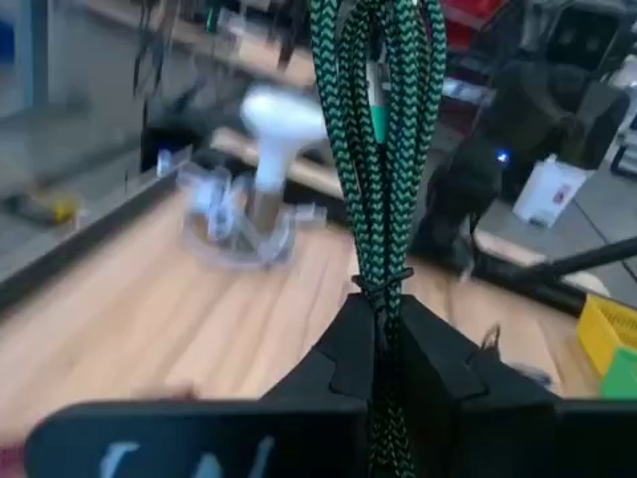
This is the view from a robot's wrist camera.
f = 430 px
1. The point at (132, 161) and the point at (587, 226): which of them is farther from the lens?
the point at (587, 226)
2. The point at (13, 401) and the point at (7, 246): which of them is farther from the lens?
the point at (7, 246)
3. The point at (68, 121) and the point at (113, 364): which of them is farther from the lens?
the point at (68, 121)
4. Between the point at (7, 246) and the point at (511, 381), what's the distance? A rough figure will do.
1.9 m
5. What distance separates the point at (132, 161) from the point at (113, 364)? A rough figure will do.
2.3 m
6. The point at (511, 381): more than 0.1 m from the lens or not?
nope
